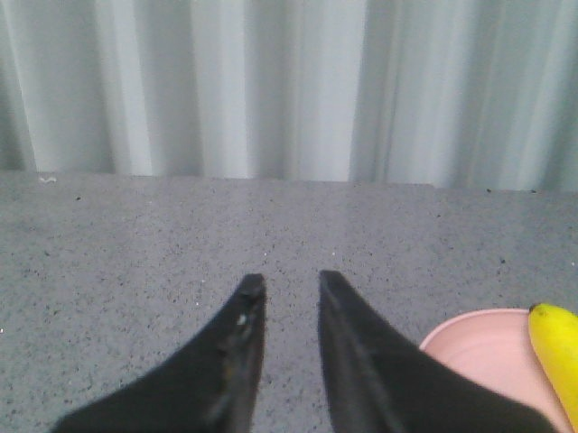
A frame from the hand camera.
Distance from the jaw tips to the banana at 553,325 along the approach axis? roughly 16 centimetres
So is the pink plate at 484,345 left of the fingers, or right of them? right
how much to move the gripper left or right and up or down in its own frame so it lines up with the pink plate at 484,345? 15 centimetres to the right, 15 centimetres down
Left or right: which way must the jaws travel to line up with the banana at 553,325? right
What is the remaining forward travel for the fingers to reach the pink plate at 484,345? roughly 18 centimetres
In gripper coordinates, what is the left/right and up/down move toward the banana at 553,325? 19 centimetres to the right, 12 centimetres down
